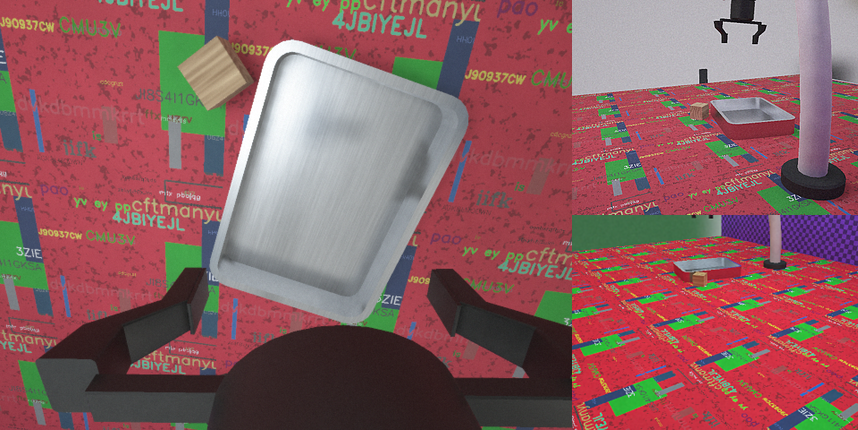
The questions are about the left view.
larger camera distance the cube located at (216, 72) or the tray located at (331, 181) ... The tray.
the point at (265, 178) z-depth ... 31.4 centimetres.
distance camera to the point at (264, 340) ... 38.7 centimetres.
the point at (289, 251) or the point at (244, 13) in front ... The point at (244, 13).
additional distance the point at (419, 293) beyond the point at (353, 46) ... 7.9 centimetres.
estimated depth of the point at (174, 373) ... 41.5 centimetres.
